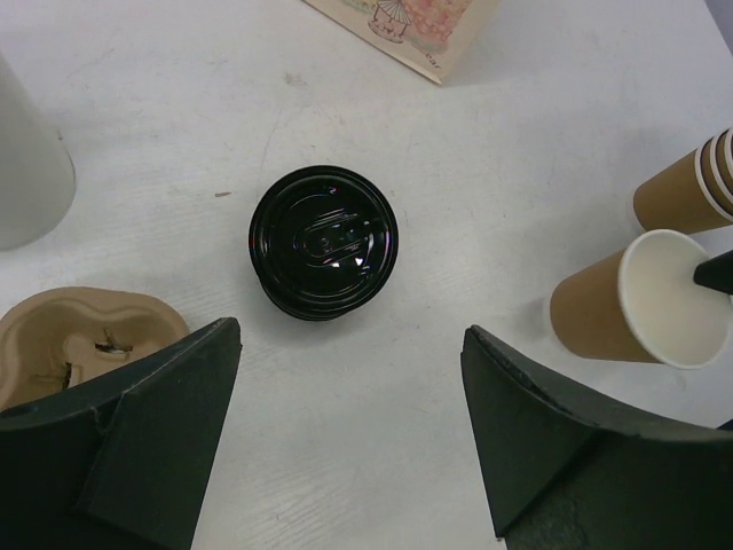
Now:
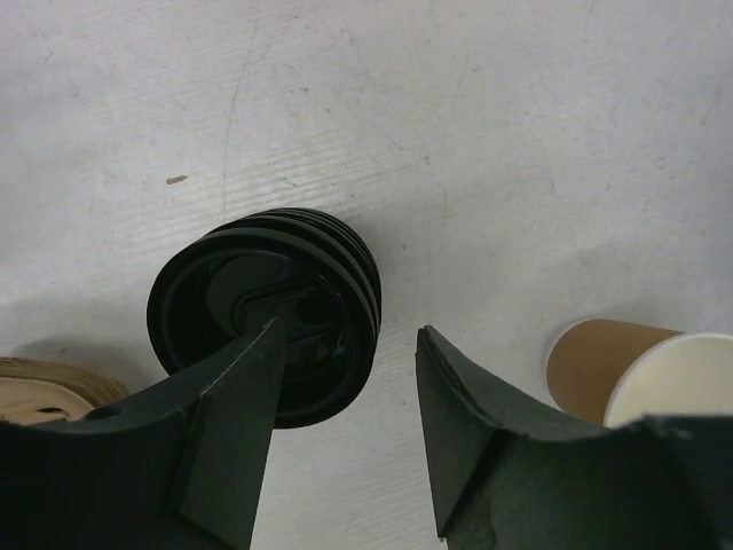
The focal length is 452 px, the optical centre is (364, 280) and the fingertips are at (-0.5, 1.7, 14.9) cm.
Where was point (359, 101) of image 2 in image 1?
[347, 155]
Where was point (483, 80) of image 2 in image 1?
[421, 150]
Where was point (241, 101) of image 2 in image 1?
[271, 149]
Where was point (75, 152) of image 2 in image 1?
[148, 172]
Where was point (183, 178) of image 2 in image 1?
[227, 193]
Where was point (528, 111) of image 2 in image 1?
[450, 169]
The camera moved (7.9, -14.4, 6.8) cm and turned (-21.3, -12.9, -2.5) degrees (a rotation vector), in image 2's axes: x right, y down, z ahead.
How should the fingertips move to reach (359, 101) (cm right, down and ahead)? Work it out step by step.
Match in image 1: (347, 155)
Lens distortion: small
Corrected for the turn = (347, 155) rotated by (21.3, 12.9, 2.5) degrees = (469, -62)
Shift in y = -62 - 101 = -163 px
Pixels from centre = -62 - 280 = -342 px
Depth = (focal length × move down - pixels from centre × move ahead) / shift = (452 × (-14.4) - (-342) × 6.8) / (-163) = (-6508.8 - (-2325.6)) / (-163) = -4183.2 / (-163) = 25.7 cm
Right of the camera = (x - centre x) × depth / focal length = (359 - 364) × 25.7 / 452 = -0.3 cm
Down from the camera = (y - centre y) × depth / focal length = (101 - 280) × 25.7 / 452 = -10.2 cm
Offset = (right, down, depth) - fingertips = (-0.3, -10.2, 25.7) - (-0.5, 1.7, 14.9) = (0.2, -11.9, 10.8) cm
If I closed now, would that point be between the fingertips? no
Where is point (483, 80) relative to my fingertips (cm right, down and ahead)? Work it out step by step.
Match in image 1: (421, 150)
Lens distortion: small
Corrected for the turn = (421, 150) rotated by (21.3, 12.9, 2.5) degrees = (567, -77)
Shift in y = -77 - 80 = -157 px
Pixels from centre = -77 - 280 = -357 px
Depth = (focal length × move down - pixels from centre × move ahead) / shift = (452 × (-14.4) - (-357) × 6.8) / (-157) = (-6508.8 - (-2427.6)) / (-157) = -4081.2 / (-157) = 26.0 cm
Right of the camera ≈ 7.0 cm
Down from the camera ≈ -11.6 cm
Offset = (right, down, depth) - fingertips = (7.0, -11.6, 26.0) - (-0.5, 1.7, 14.9) = (7.5, -13.3, 11.1) cm
If I closed now, would that point be between the fingertips? no
